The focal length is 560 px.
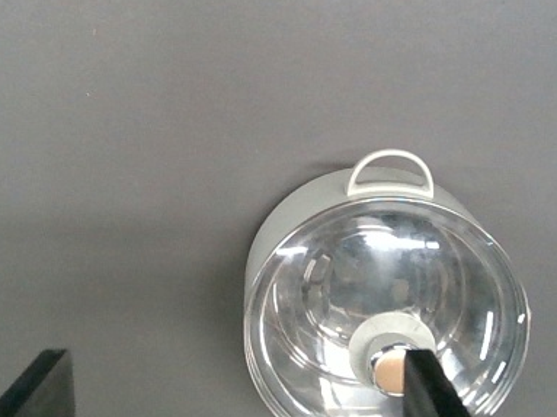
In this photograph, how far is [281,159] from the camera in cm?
57.8

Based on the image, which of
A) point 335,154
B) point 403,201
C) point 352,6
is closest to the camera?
point 403,201

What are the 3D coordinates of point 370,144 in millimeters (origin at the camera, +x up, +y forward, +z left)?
(66, 575, -93)

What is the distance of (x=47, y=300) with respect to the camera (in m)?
0.614

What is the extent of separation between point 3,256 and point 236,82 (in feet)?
1.028

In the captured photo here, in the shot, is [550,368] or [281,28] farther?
[550,368]

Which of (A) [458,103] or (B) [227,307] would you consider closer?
(A) [458,103]

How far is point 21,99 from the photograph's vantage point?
21.98 inches

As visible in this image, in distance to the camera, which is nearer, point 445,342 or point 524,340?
point 524,340

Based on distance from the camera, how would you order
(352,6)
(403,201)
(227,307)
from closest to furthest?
1. (403,201)
2. (352,6)
3. (227,307)

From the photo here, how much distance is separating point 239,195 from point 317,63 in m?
0.157

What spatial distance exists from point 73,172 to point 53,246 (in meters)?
0.085

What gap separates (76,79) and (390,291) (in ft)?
1.264

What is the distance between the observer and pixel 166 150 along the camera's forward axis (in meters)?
0.574

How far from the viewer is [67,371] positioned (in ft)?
0.513

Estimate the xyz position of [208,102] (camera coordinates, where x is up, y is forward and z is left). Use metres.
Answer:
(0.107, 0.562, 0.071)

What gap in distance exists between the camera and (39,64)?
550 millimetres

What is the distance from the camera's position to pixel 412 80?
1.835 ft

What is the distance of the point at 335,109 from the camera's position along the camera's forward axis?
22.27 inches

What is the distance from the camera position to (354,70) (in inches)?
21.89

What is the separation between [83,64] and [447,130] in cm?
37.3

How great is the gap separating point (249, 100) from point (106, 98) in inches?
5.68

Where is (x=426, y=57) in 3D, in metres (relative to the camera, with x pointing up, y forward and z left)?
(0.151, 0.554, -0.147)
